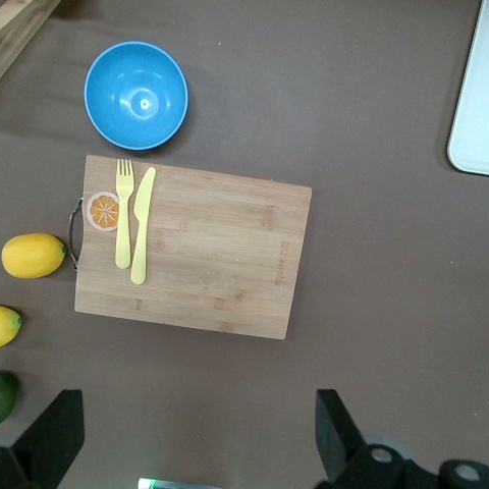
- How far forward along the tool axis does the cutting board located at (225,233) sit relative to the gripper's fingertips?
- Roughly 16.9 inches.
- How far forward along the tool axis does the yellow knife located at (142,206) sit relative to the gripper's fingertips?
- Roughly 16.5 inches.
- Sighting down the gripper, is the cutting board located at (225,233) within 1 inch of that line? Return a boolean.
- False
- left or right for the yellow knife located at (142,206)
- Left.
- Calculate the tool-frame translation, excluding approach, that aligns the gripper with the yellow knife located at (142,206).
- Left 4.4 inches and up 3.5 inches.
